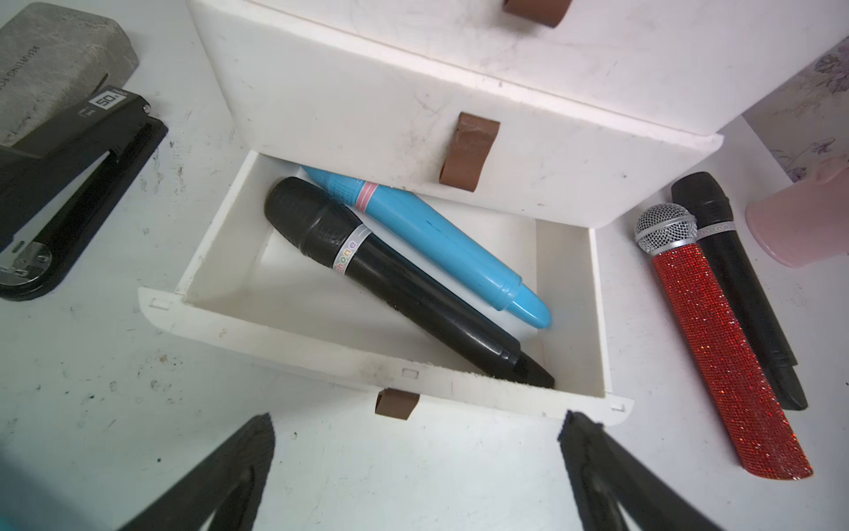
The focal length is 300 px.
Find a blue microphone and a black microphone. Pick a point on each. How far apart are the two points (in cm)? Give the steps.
Blue microphone: at (427, 229), depth ≈ 22.3 cm
Black microphone: at (391, 280), depth ≈ 20.5 cm
Offset across the image ≈ 4.3 cm
Depth offset = 22.3 - 20.5 = 1.8 cm
Distance = √(offset across the image² + depth offset²) = √(4.3² + 1.8²) = 4.7 cm
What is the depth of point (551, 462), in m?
0.223
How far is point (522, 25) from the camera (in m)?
0.114
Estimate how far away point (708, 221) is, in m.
0.323
